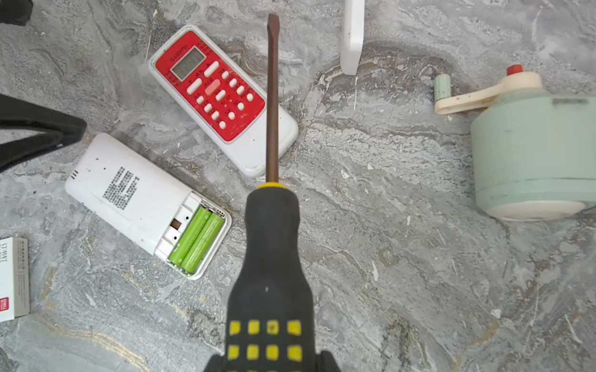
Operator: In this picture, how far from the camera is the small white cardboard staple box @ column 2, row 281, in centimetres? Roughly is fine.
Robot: 22
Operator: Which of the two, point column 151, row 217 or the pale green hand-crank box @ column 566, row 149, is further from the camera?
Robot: point column 151, row 217
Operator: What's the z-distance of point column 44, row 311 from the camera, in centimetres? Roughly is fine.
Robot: 23
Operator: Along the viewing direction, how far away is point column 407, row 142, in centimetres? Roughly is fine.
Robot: 25
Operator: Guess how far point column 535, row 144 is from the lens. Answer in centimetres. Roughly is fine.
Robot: 19
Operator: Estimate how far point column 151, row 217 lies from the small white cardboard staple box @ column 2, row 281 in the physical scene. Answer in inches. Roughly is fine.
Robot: 5
